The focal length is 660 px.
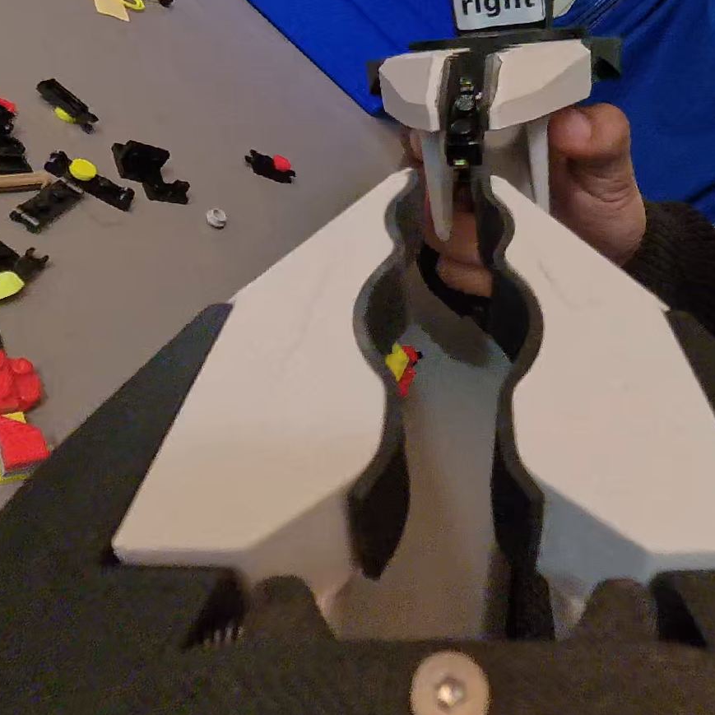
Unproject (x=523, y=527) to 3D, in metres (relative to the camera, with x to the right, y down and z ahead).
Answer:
(0.019, 0.018, 0.076)

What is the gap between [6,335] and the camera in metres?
0.20

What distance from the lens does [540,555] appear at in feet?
0.25

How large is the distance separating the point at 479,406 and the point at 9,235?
0.21m

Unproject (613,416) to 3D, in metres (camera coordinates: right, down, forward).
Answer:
(0.031, 0.007, 0.077)

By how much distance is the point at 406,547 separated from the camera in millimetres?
246

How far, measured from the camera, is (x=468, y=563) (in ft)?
0.85

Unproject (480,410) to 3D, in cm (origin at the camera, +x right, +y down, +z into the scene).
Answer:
(6.3, 2.4, 32.6)

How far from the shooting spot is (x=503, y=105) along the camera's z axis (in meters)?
0.14

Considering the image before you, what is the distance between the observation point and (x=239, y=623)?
0.230 ft

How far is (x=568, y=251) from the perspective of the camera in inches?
4.01

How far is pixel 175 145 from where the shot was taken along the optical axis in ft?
0.95

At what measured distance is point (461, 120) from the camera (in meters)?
0.14
